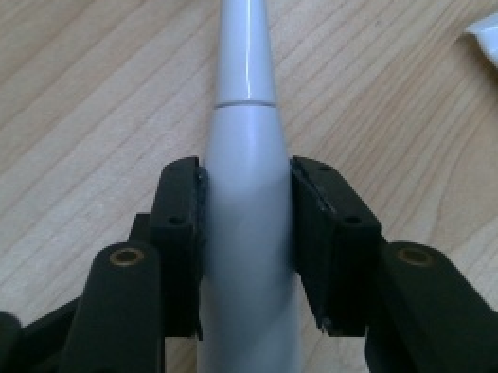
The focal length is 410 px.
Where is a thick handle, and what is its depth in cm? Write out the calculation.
Position in the image: (247, 226)
Opposite edges: (207, 168), (288, 168)
Size in the image = 288 − 207 = 81 px
True size ≈ 1.8 cm
Depth = focal length × true size / size in the image = 410 × 1.8 / 81 = 9.1 cm
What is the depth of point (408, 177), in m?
0.130
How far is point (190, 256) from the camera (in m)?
0.074
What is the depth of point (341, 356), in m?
0.121
